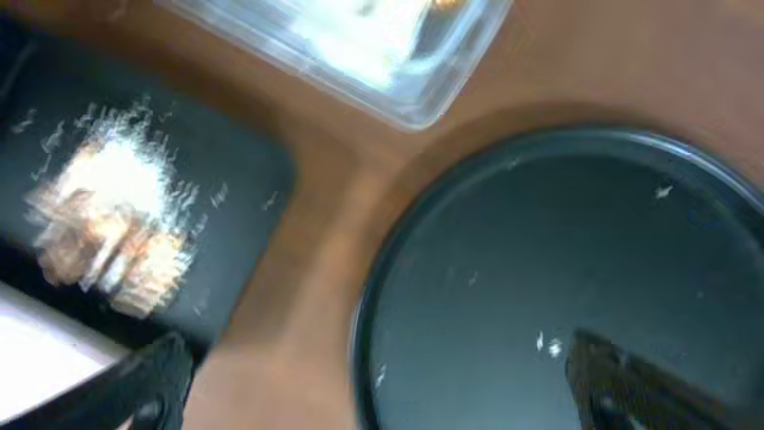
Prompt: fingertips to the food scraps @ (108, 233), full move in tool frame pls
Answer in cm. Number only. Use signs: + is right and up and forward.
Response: [-21.3, -7.1, 19.0]

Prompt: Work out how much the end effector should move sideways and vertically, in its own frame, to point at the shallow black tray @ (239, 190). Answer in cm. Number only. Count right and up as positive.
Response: [-11.6, -4.7]

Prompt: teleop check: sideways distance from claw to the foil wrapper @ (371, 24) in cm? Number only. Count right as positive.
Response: -0.8

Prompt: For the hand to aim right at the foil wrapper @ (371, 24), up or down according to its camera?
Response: up

